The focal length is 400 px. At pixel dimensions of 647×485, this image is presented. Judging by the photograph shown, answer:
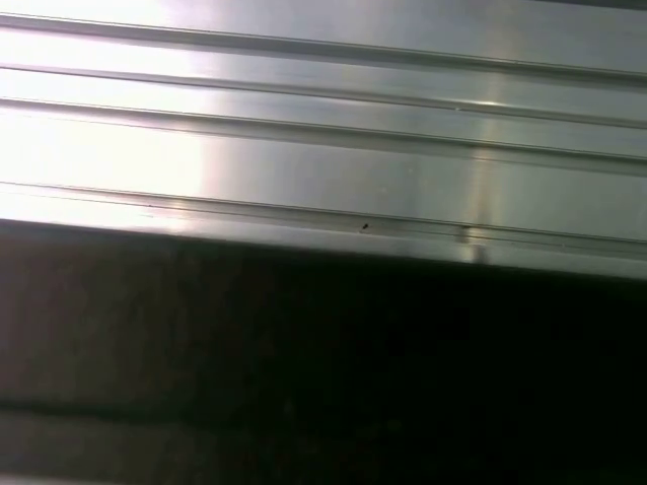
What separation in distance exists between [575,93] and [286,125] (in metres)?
0.139

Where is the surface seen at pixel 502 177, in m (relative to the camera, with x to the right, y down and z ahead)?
(0.086, -0.031, 0.193)

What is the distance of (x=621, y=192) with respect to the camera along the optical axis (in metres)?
0.190

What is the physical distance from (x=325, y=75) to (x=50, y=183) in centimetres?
14.1

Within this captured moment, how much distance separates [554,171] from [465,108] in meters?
0.053

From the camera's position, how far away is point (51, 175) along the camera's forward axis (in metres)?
0.191

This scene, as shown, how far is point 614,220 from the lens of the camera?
0.191 m

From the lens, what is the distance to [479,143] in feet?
0.630

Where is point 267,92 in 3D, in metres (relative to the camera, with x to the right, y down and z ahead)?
(-0.026, -0.070, 0.189)

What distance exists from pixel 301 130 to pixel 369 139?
33mm

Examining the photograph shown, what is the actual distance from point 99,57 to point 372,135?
13.4 centimetres

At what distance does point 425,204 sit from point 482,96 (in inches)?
2.24

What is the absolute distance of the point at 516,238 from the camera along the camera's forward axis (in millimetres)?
194

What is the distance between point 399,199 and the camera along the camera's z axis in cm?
19.3

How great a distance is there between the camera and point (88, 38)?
188 millimetres

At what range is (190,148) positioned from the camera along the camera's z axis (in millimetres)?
191

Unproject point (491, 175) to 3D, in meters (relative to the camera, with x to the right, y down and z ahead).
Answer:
(0.081, -0.032, 0.193)

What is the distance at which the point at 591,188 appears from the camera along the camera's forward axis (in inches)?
7.52
